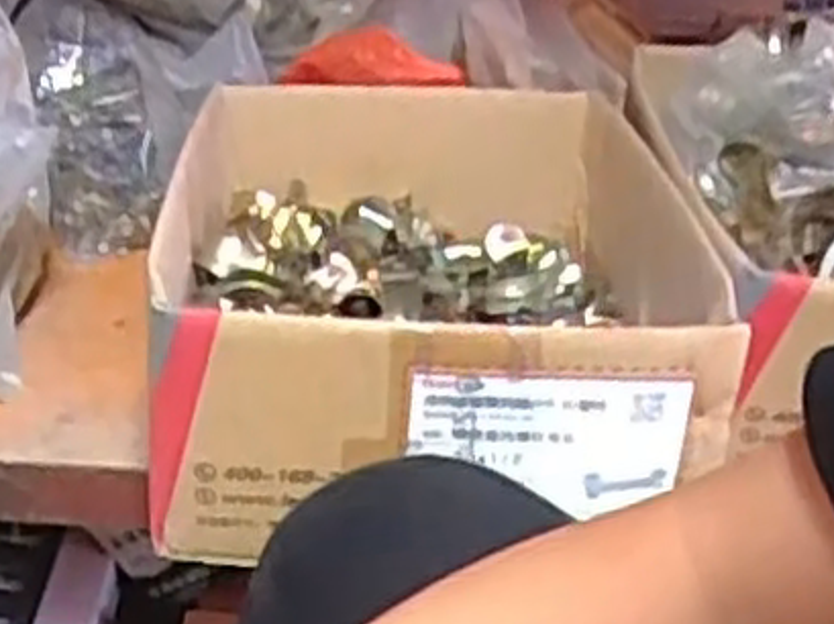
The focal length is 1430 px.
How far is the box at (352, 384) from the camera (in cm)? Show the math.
Edge pixels: (147, 331), (748, 331)
True size: about 25.5 cm
Size in pixels = 748 - 147 = 601 px
Depth = focal length * true size / size in pixels = 1430 * 25.5 / 601 = 60.7 cm
